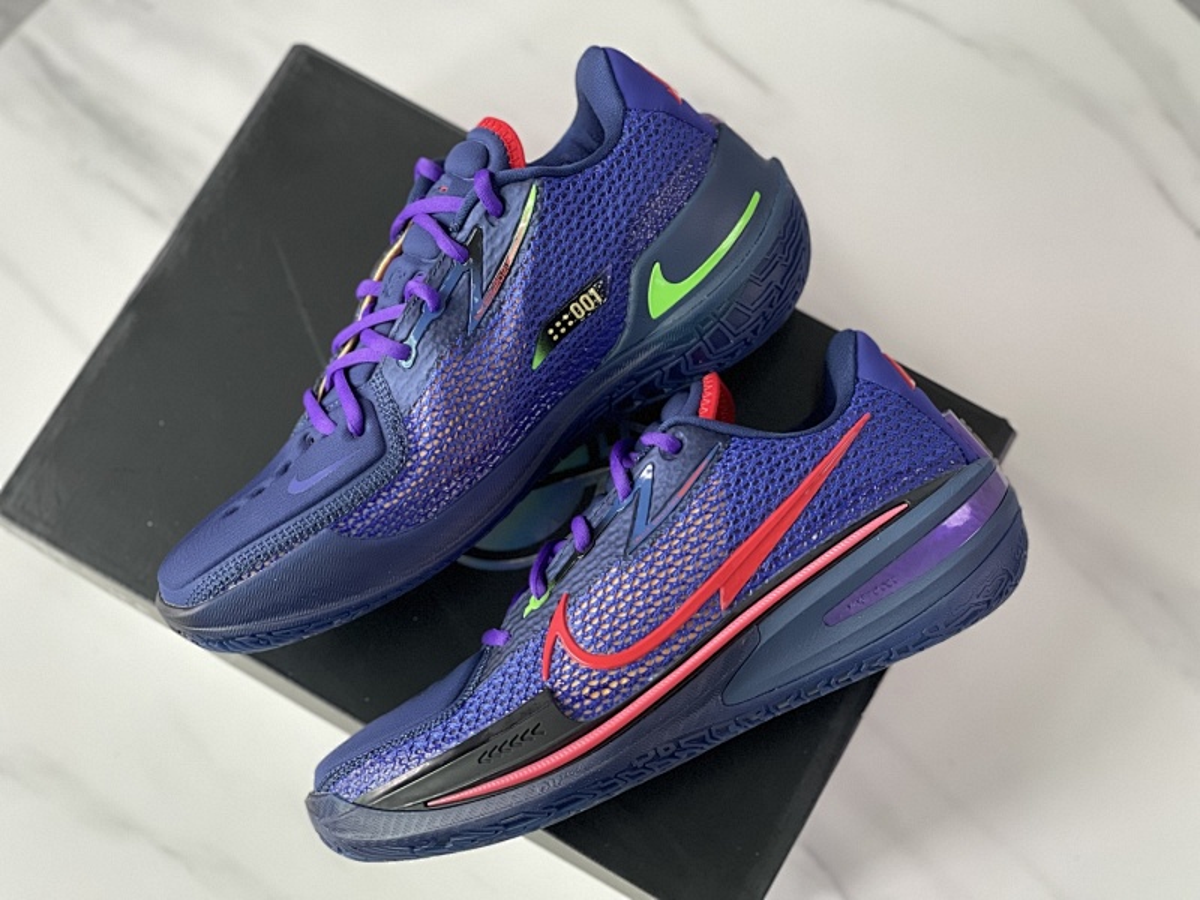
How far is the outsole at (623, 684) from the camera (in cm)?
87.1
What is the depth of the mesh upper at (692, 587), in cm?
88.2
